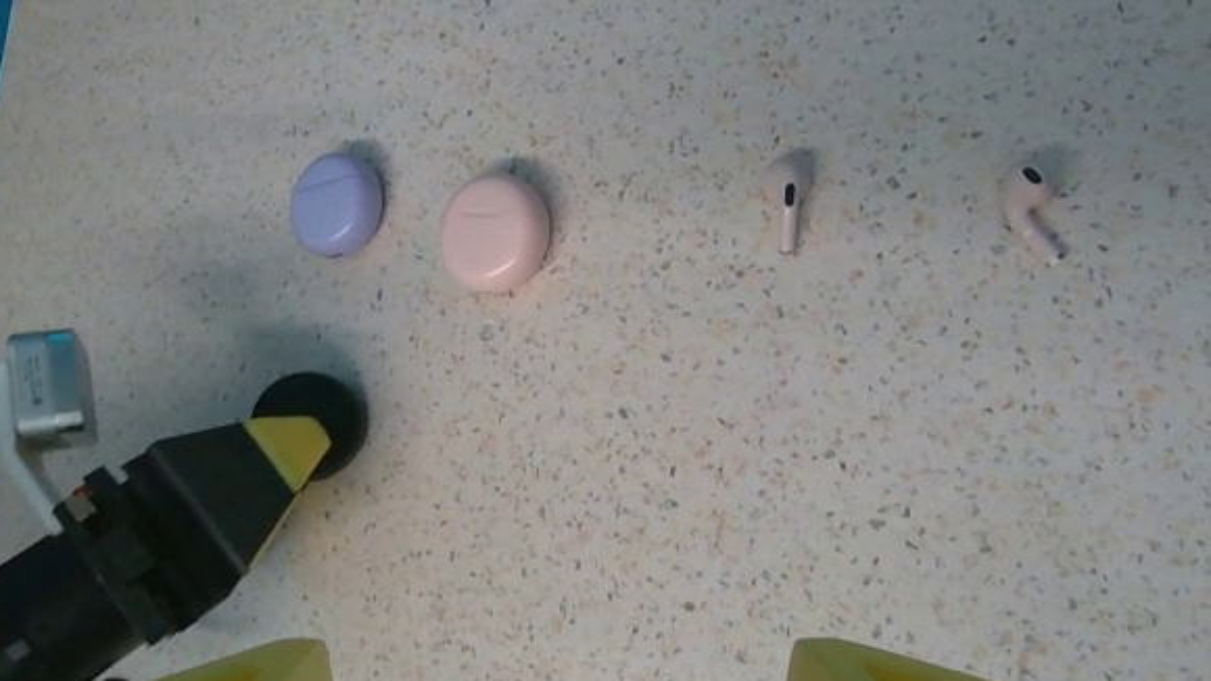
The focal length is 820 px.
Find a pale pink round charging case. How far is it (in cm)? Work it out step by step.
Location: (493, 222)
Edges: (495, 174), (495, 291)
Size in pixels = 291 - 174 = 117 px
Real size ≈ 4.7 cm
Depth = focal length * real size / size in pixels = 820 * 4.7 / 117 = 32.9 cm
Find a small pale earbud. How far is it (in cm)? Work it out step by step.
Location: (1028, 191)
Edges: (1024, 165), (1037, 254)
Size in pixels = sqrt((1037 - 1024)^2 + (254 - 165)^2) = 90 px
Real size ≈ 2.7 cm
Depth = focal length * real size / size in pixels = 820 * 2.7 / 90 = 24.6 cm
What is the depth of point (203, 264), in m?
0.446
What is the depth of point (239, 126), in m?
0.447
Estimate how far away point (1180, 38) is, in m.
0.239
